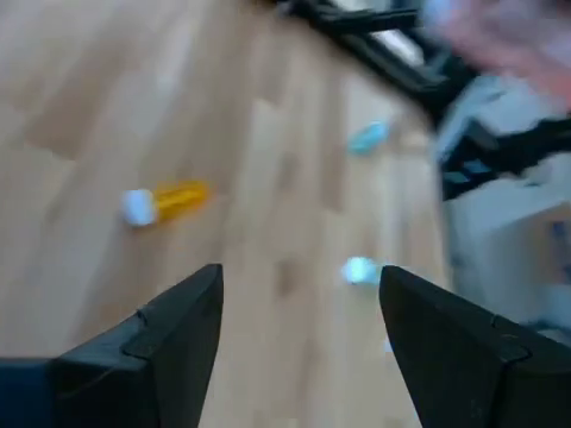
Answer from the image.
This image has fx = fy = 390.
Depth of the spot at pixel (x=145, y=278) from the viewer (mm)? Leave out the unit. 279
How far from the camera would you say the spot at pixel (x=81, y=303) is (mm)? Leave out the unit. 247
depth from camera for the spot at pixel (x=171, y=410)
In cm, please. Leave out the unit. 6.5
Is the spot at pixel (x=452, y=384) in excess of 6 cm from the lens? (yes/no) Yes
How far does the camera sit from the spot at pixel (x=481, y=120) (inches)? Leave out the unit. 30.0
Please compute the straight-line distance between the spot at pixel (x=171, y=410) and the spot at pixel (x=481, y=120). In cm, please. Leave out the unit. 83.2
